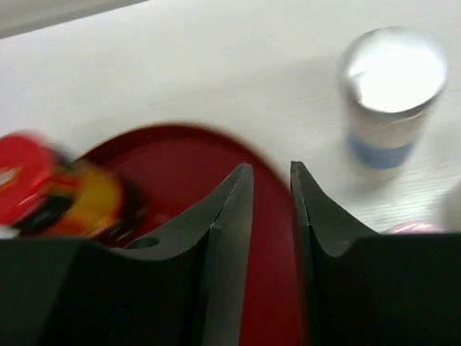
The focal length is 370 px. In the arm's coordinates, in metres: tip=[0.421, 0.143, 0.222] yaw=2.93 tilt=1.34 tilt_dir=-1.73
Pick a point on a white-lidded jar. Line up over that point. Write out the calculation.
White-lidded jar: at (392, 77)
Where the gripper would land: (323, 245)
Error right in the image ~ 0.060 m
Error up in the image ~ 0.069 m
Image right, in the arm's axes = (cos(yaw), sin(yaw)) = (cos(2.93), sin(2.93)) = (-0.978, 0.210)
Image up, in the arm's axes = (-sin(yaw), cos(yaw)) = (-0.210, -0.978)
Move = error right * image right + error up * image up = 0.060 * (-0.978, 0.210) + 0.069 * (-0.210, -0.978) = (-0.073, -0.055) m
New position = tip + move = (0.421, 0.143) + (-0.073, -0.055) = (0.348, 0.088) m
Length of the move = sqrt((-0.073)**2 + (-0.055)**2) = 0.091 m
Lined up before moving (within 0.02 m)? 0.091 >= 0.02, so no
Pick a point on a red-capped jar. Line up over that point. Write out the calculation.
Red-capped jar: at (38, 191)
Where the gripper would land: (323, 245)
Error right in the image ~ -0.170 m
Error up in the image ~ 0.019 m
Image right, in the arm's axes = (cos(yaw), sin(yaw)) = (cos(2.93), sin(2.93)) = (-0.978, 0.210)
Image up, in the arm's axes = (-sin(yaw), cos(yaw)) = (-0.210, -0.978)
Move = error right * image right + error up * image up = -0.170 * (-0.978, 0.210) + 0.019 * (-0.210, -0.978) = (0.162, -0.054) m
New position = tip + move = (0.421, 0.143) + (0.162, -0.054) = (0.583, 0.089) m
Length of the move = sqrt(0.162**2 + (-0.054)**2) = 0.171 m
Lined up before moving (within 0.02 m)? 0.171 >= 0.02, so no
